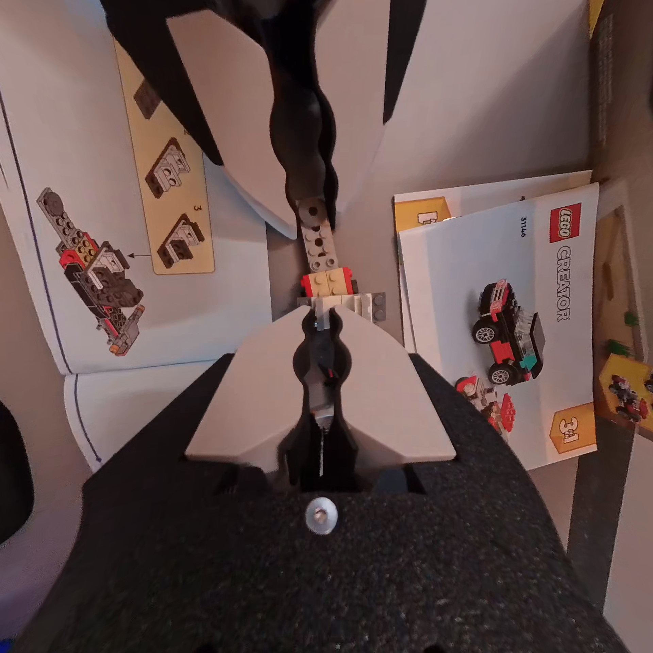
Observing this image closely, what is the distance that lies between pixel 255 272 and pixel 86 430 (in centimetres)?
14.5

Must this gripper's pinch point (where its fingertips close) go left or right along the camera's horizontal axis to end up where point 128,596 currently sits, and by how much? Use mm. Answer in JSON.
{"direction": "left", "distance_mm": 28}

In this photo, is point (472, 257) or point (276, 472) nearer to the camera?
point (276, 472)

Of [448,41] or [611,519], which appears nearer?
[448,41]

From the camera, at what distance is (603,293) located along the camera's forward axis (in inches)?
7.05

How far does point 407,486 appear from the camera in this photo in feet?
0.200

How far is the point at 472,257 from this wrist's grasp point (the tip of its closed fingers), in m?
0.103

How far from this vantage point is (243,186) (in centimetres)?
11.8

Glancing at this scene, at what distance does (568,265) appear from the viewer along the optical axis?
179 mm

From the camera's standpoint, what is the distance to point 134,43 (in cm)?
7.8

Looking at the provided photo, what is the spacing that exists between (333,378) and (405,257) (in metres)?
0.085

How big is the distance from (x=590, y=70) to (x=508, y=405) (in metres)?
0.208

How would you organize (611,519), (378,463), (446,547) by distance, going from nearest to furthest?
(446,547) → (378,463) → (611,519)

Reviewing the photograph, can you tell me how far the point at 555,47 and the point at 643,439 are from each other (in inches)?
11.39

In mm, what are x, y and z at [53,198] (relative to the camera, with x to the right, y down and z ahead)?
(-143, -67, 143)

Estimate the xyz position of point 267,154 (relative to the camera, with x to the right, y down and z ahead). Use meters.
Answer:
(-0.024, -0.070, 0.111)

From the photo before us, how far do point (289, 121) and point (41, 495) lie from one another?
279 mm

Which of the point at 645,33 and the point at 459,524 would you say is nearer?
the point at 459,524

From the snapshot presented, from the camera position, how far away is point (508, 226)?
16.9 cm

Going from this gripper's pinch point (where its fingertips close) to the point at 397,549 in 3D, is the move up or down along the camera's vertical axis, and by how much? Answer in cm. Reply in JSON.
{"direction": "down", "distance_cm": 4.6}

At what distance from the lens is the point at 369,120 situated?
0.111 metres

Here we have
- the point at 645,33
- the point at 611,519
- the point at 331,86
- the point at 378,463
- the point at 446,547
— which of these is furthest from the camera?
the point at 611,519

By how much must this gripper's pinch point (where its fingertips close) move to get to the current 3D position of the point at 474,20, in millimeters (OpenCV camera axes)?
(80, -154, 0)

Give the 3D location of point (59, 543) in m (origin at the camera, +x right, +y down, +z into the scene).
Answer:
(-0.184, 0.150, 0.189)

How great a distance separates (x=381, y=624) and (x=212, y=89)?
0.139 metres

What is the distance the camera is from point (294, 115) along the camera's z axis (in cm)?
14.7

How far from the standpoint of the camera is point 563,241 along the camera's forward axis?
0.175 metres
